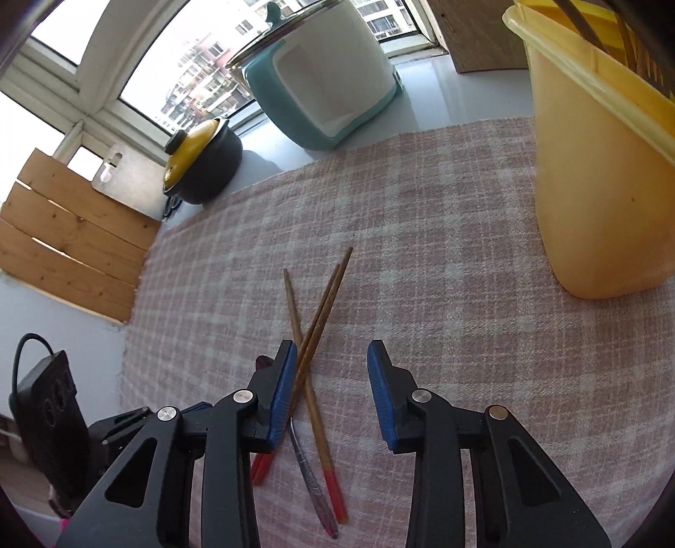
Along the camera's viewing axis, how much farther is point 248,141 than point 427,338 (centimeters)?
26.3
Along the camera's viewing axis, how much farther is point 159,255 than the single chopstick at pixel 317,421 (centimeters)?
29.0
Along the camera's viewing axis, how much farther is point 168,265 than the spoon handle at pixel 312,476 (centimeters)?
25.3
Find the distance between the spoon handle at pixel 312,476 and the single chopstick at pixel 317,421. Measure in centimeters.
4.7
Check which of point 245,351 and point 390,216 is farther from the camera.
point 245,351
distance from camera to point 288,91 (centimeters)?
17.8
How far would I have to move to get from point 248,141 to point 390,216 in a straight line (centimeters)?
36.4
